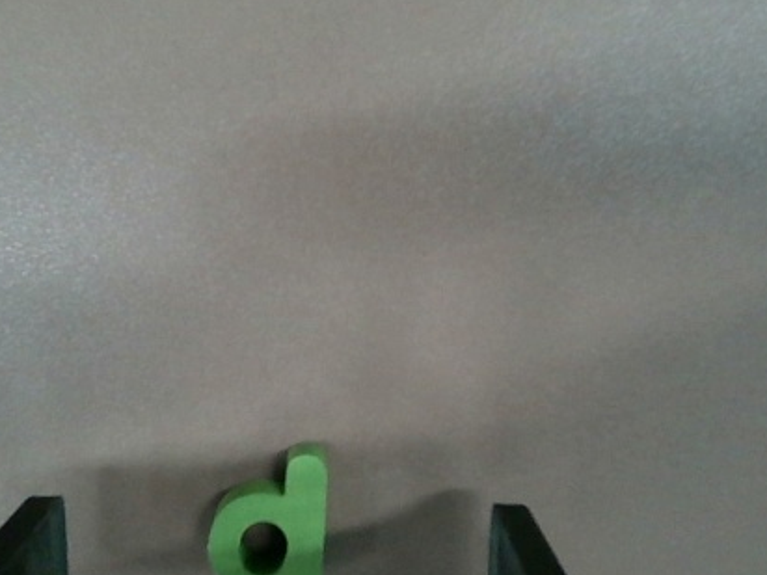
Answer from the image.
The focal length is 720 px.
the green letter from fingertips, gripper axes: left: 0.1 centimetres / down: 0.2 centimetres / back: 0.8 centimetres
